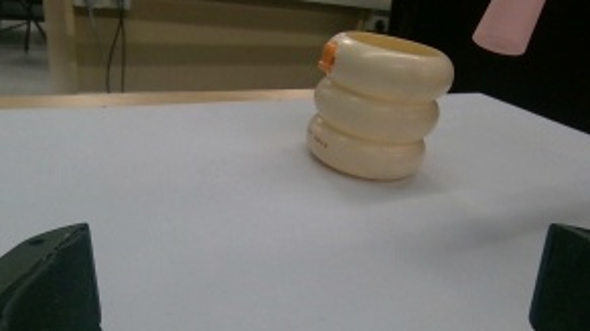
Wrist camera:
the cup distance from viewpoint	329mm
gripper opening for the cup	100mm
